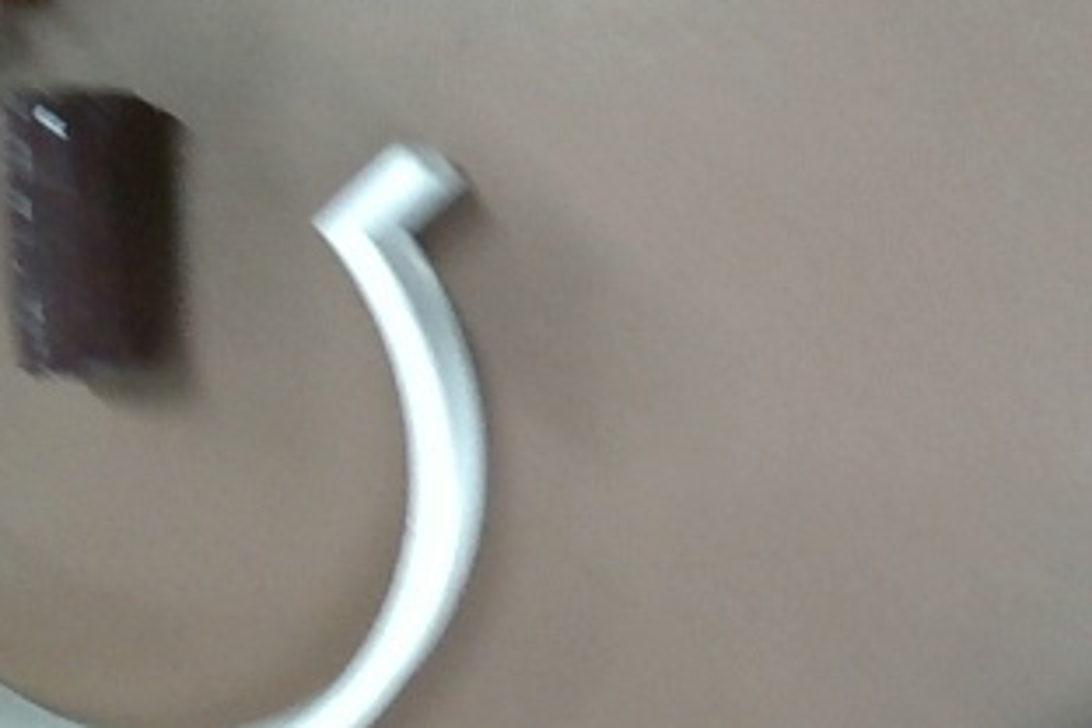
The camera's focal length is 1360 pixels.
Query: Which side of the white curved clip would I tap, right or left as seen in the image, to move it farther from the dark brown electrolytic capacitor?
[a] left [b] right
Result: [a]
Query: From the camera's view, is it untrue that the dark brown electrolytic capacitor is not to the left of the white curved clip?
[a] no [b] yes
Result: [b]
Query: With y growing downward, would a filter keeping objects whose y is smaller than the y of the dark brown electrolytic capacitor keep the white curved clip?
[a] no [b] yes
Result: [a]
